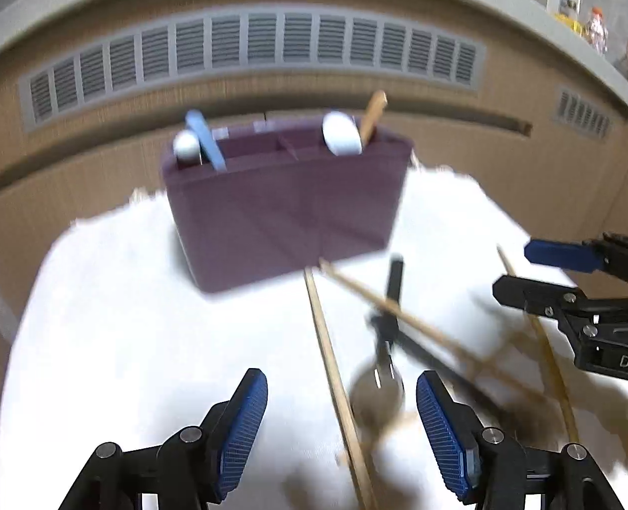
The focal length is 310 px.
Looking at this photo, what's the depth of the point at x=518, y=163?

45.7 cm.

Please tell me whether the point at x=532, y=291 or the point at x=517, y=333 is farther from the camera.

The point at x=517, y=333.

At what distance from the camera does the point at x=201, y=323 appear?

21.6 cm.

